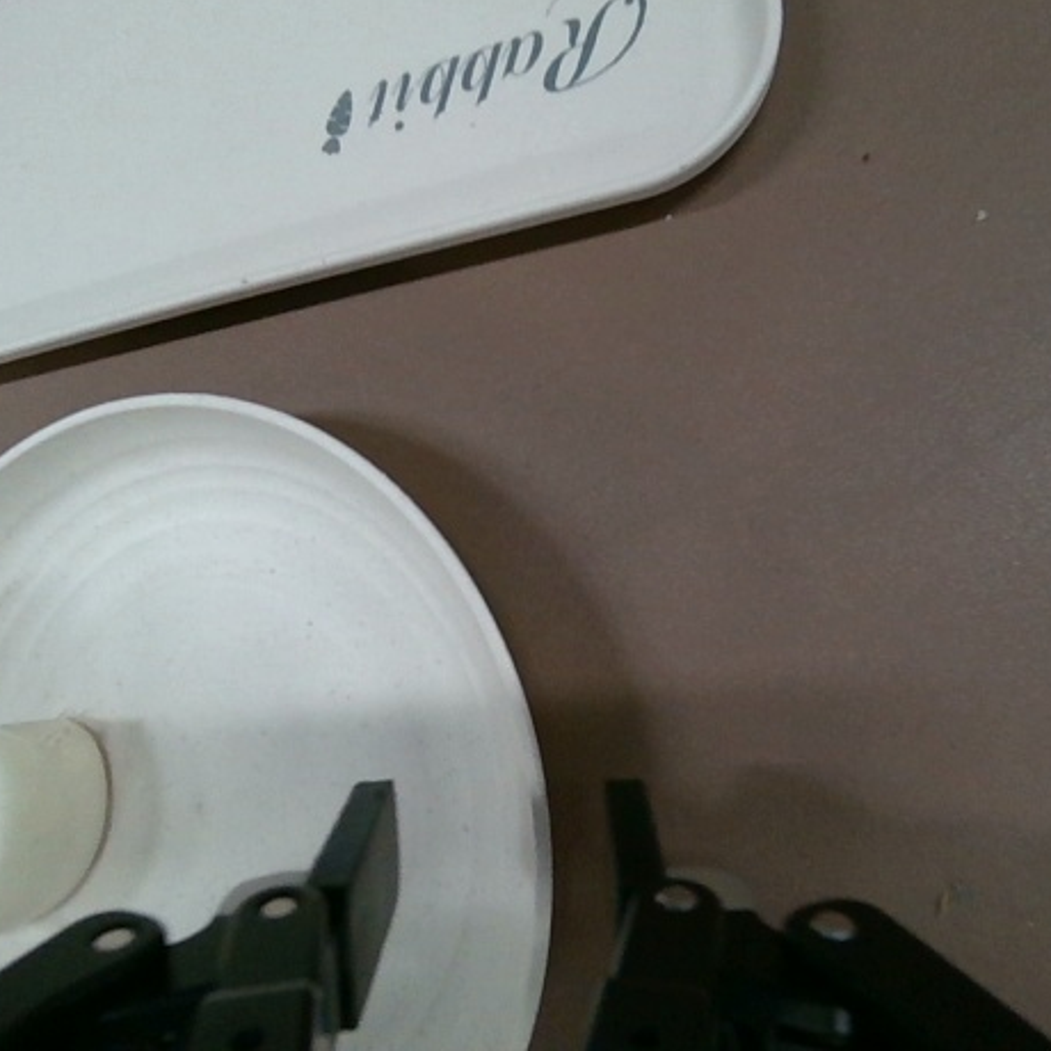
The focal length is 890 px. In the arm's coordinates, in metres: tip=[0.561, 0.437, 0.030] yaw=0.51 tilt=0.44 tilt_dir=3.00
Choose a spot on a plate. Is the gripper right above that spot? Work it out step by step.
Plate: at (181, 572)
Where the gripper would land: (526, 813)
Offset right in the picture ≈ -0.097 m
Offset up in the picture ≈ 0.052 m
Picture right, in the arm's axes = (cos(yaw), sin(yaw)) = (cos(0.51), sin(0.51)) = (0.873, 0.488)
Picture up, in the arm's axes = (-sin(yaw), cos(yaw)) = (-0.488, 0.873)
Move = offset right × picture right + offset up × picture up = -0.097 × (0.873, 0.488) + 0.052 × (-0.488, 0.873) = (-0.110, -0.002) m
Goal = tip + move = (0.561, 0.437) + (-0.110, -0.002) = (0.451, 0.435) m
Length of the move = √((-0.110)² + (-0.002)²) = 0.110 m
Lined up (within 0.02 m)? 0.110 ≥ 0.02, so no
